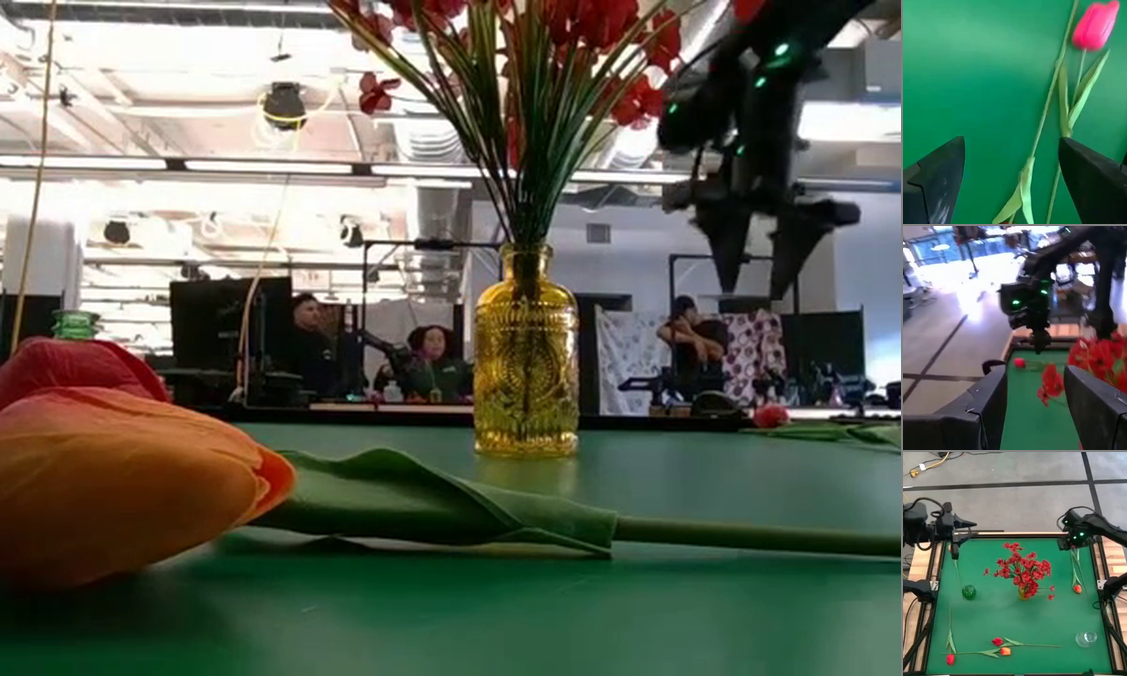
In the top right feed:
1. From the jaws, how far left or right is the pink tulip bud @ x=1096, y=24? Answer in a sentence.
It's 3.5 in right.
2. How far back from the lens is the pink tulip bud @ x=1096, y=24? Tell me briefly.
Approximately 7.8 in.
3. vertical offset, wrist-cam image, gripper line to the pink tulip bud @ x=1096, y=24
Answer in a sentence.
I'd say 2.6 in up.
